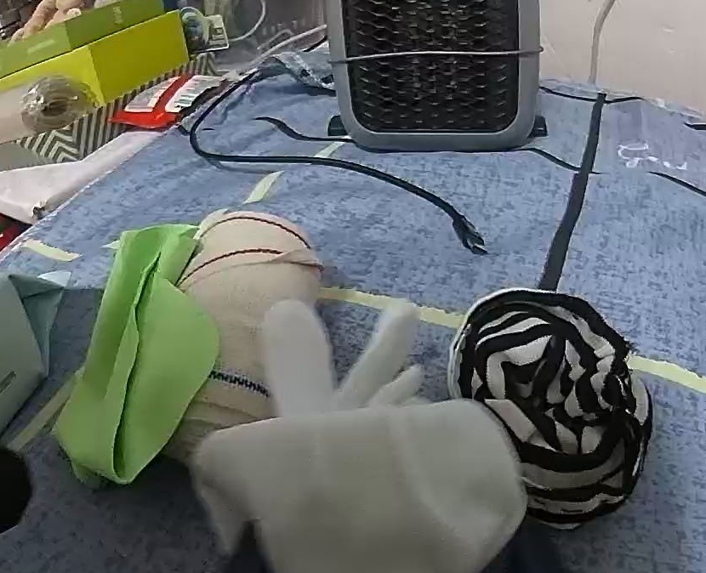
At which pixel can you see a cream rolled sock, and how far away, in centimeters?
[248,282], 14.3 centimeters

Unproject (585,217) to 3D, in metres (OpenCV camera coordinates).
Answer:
(0.106, -0.036, 0.225)

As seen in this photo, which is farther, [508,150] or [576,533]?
[508,150]

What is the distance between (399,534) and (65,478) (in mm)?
121

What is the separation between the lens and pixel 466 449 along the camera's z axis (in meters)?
0.096

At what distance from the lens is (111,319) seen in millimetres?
146

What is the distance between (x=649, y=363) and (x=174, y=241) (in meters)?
0.159

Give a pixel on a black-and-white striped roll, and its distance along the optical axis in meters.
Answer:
(555, 410), 0.121 meters

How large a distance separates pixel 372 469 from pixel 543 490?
0.157 ft

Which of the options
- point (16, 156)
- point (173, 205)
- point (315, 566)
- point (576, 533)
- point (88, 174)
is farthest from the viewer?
point (16, 156)

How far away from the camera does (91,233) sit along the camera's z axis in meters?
0.274

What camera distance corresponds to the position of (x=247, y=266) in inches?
5.82

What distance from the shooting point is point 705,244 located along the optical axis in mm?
206

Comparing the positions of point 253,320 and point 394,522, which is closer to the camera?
point 394,522

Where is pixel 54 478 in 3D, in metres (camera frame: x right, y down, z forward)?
(-0.102, 0.058, 0.147)

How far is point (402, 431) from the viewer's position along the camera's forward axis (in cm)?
9.4

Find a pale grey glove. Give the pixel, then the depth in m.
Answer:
(367,503), 0.088 m

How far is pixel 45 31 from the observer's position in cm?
44.4

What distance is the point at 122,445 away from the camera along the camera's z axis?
0.117 meters

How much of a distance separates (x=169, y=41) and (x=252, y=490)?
0.581m
